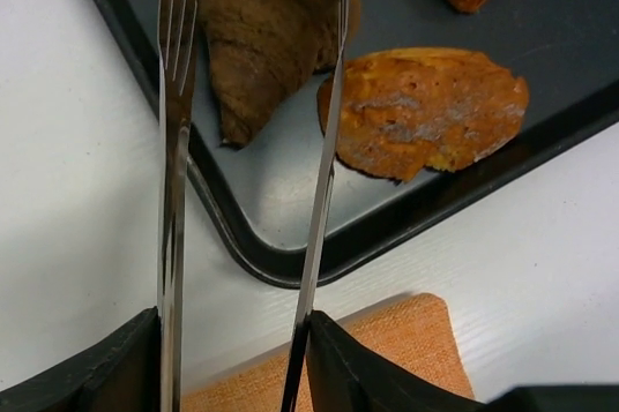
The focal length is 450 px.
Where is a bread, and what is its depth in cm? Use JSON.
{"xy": [438, 107], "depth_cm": 20.0}
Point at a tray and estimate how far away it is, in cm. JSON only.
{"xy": [556, 32], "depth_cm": 23.8}
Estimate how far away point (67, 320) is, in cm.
21.5
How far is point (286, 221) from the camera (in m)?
0.226
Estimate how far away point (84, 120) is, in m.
0.210
